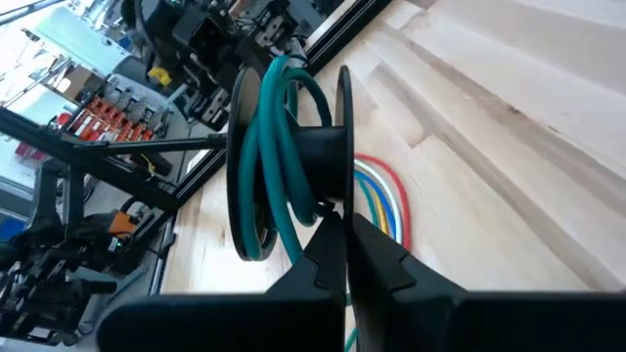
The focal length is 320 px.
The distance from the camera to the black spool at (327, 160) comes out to 106 millimeters.
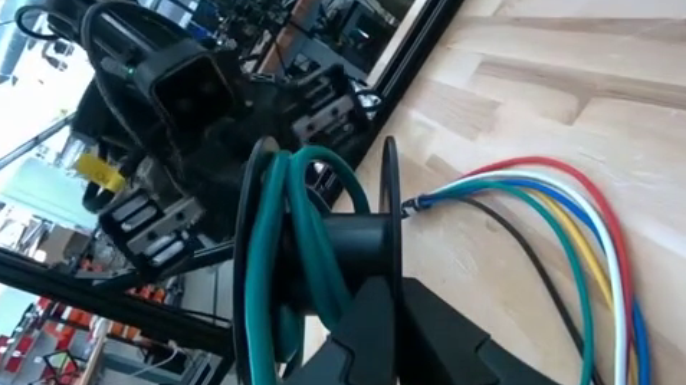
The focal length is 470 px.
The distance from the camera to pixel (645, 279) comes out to 238 millimeters.
